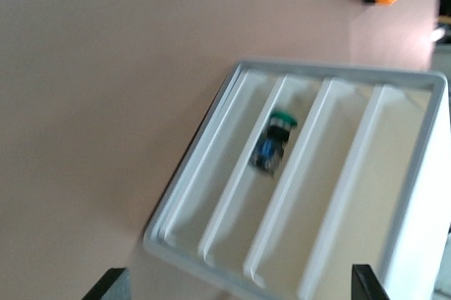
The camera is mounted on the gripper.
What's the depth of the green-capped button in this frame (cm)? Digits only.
47.3
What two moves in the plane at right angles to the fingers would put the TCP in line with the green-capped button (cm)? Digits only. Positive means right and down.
[1.7, -2.3]
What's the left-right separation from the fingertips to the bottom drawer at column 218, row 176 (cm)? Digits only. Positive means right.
-5.1
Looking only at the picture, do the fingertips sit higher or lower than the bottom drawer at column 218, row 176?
lower
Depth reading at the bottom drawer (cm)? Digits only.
48.4
